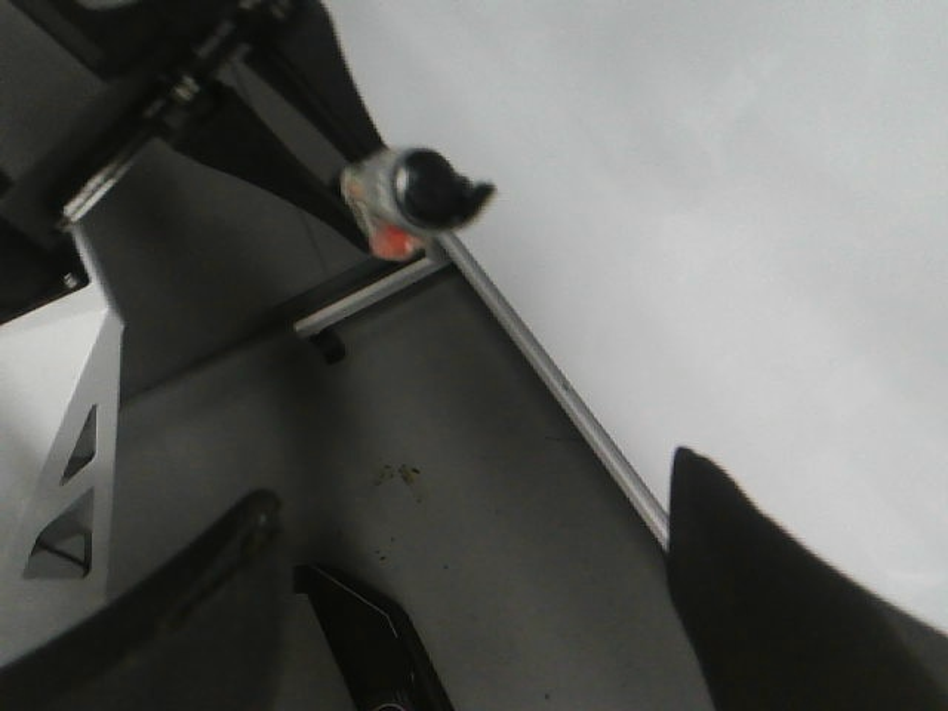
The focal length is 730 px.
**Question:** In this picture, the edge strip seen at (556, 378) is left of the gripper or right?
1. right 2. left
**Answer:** 1. right

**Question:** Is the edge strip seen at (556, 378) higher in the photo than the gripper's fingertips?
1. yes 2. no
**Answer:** 1. yes

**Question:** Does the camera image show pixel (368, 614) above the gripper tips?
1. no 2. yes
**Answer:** 1. no

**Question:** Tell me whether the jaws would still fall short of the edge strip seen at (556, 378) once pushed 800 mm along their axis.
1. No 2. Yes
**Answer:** 1. No

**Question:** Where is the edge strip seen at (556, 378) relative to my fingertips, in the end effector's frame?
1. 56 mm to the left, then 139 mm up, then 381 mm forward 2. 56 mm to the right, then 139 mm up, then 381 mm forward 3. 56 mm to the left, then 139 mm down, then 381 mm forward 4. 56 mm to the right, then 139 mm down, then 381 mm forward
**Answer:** 4. 56 mm to the right, then 139 mm down, then 381 mm forward

